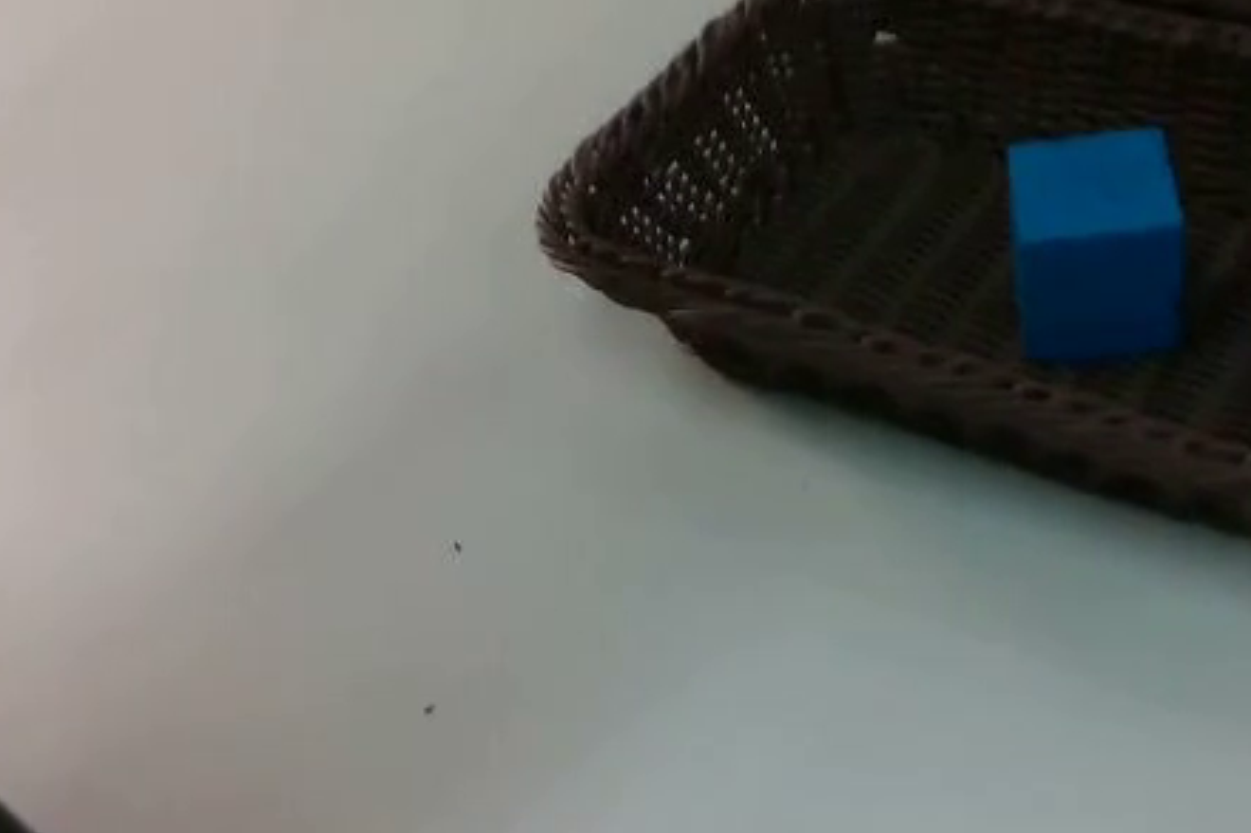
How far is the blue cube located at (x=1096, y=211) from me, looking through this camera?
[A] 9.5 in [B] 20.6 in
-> [B] 20.6 in
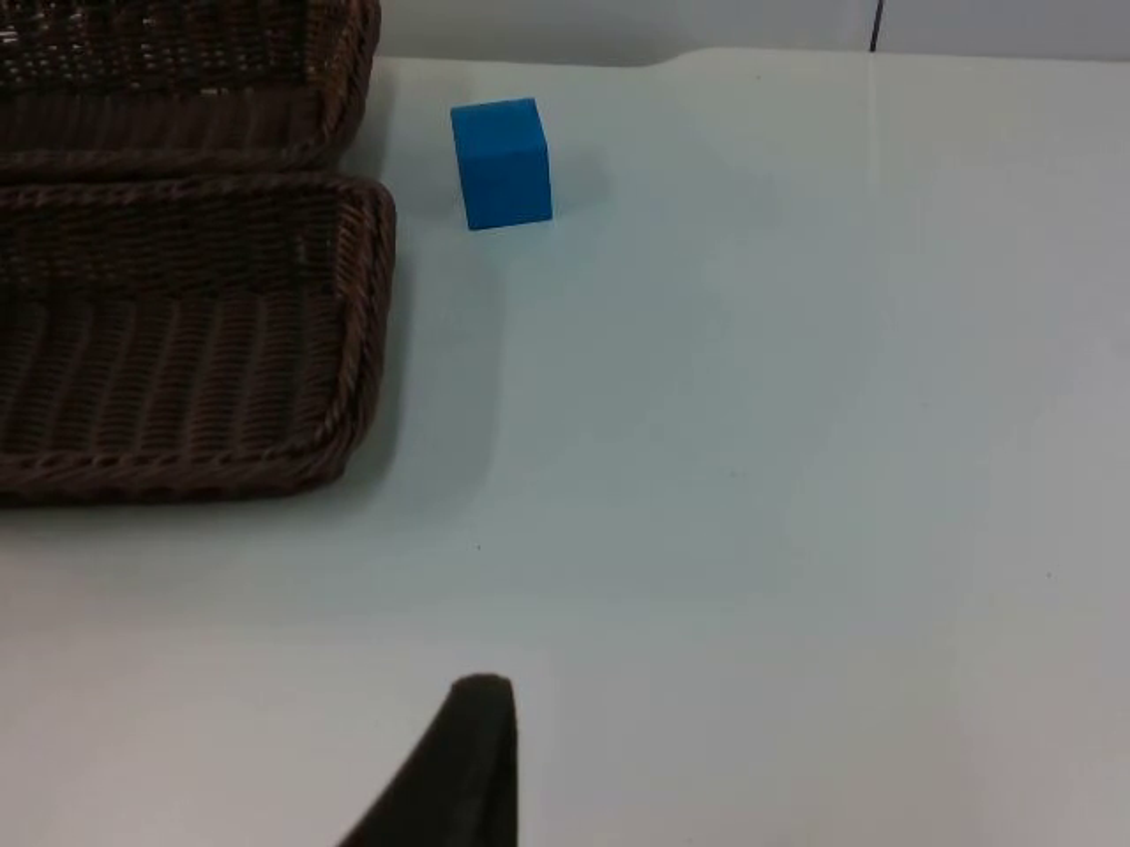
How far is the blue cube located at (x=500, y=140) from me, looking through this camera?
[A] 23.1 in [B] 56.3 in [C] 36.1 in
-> [A] 23.1 in
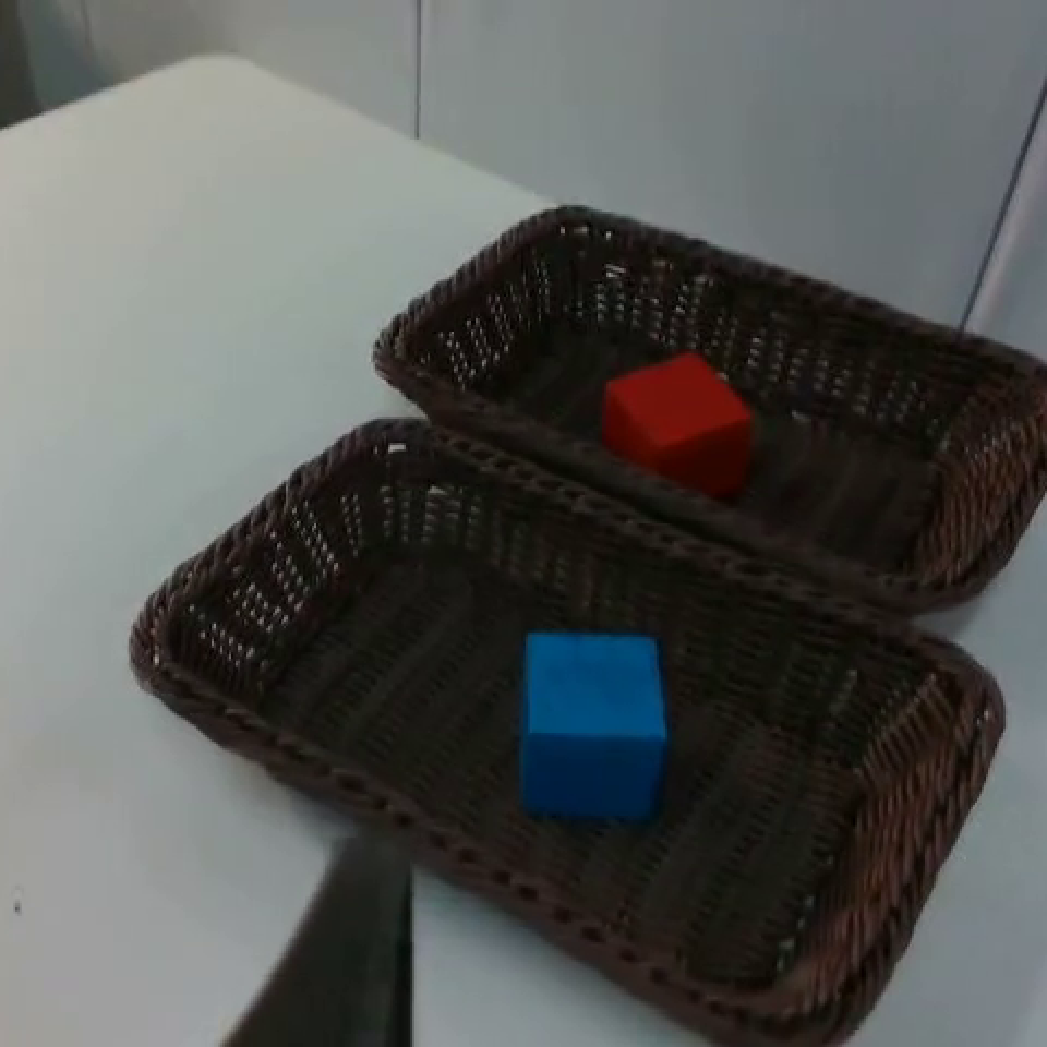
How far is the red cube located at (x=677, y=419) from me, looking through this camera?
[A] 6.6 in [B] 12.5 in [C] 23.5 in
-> [C] 23.5 in
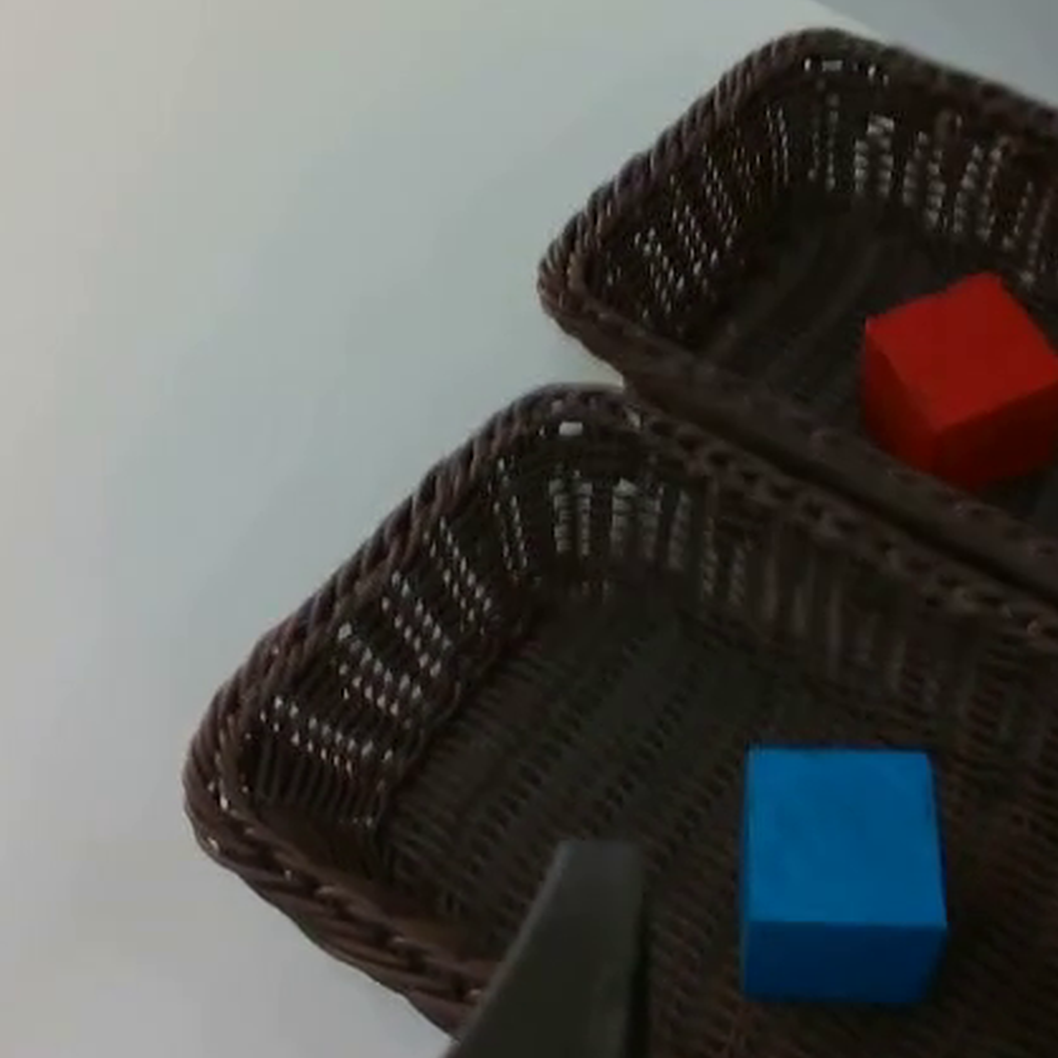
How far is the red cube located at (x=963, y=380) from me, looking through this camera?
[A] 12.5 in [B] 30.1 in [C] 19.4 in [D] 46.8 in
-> [C] 19.4 in
